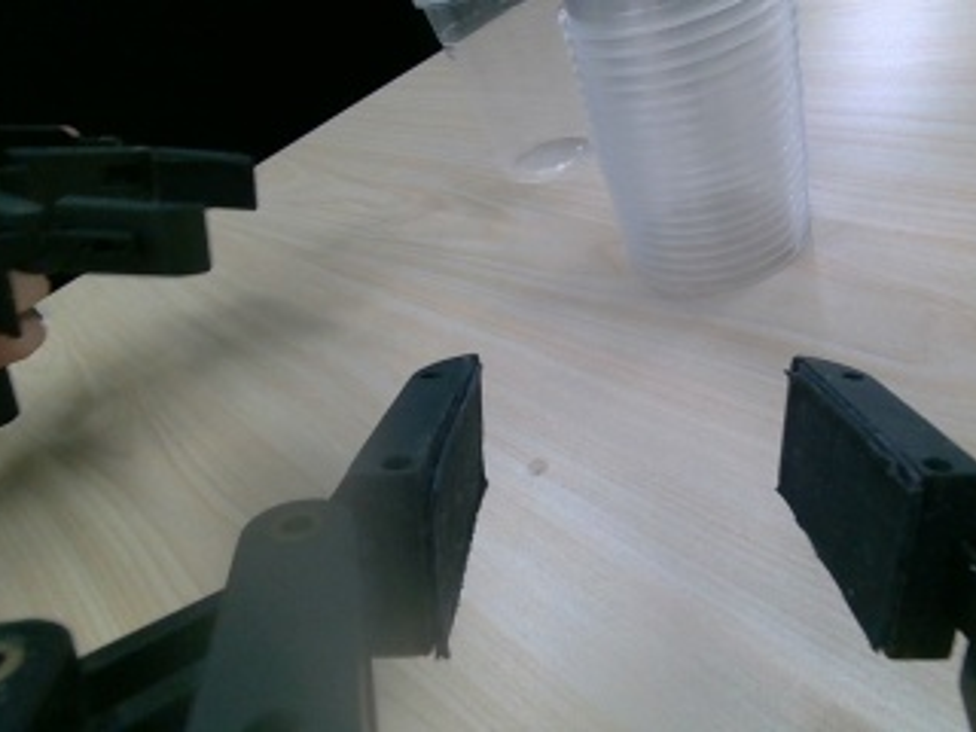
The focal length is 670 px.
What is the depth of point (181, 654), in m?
0.062
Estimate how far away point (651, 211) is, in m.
0.223
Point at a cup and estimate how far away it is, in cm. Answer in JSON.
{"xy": [687, 62], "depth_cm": 18.6}
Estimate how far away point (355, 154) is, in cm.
45.3
